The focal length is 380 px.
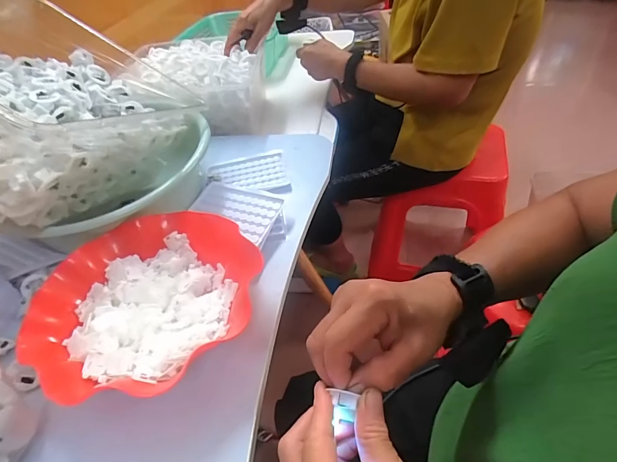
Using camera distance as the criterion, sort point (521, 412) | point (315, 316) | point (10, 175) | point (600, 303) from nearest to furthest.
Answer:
point (600, 303) < point (521, 412) < point (10, 175) < point (315, 316)

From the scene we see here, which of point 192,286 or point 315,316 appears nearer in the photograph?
point 192,286

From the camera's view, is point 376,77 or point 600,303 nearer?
point 600,303

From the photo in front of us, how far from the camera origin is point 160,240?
1.888 feet

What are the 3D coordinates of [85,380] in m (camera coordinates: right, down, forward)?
(-0.199, 0.133, 0.339)

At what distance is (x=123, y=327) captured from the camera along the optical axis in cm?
37.9

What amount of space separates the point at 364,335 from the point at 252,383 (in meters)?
0.177

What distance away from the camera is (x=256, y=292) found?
44.0 cm

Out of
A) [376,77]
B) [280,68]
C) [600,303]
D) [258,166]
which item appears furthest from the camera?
[280,68]

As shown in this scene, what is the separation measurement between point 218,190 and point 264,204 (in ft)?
0.269

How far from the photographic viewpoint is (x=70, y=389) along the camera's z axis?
1.055 feet

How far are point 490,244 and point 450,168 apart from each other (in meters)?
0.574

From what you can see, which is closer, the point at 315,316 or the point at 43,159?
the point at 43,159

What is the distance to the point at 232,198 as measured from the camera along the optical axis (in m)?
0.536

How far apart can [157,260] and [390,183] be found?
0.620 m

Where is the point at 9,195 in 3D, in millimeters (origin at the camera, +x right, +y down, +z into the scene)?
(-282, -34, 360)

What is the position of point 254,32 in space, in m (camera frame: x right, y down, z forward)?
(-0.111, -0.410, 0.783)

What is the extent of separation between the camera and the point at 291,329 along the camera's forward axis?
4.118 feet

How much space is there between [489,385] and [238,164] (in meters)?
0.473

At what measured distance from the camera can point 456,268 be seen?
0.992 feet

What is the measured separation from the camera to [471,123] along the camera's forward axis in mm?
804

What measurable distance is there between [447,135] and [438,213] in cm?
69.2

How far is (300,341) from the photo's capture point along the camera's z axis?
123.4cm
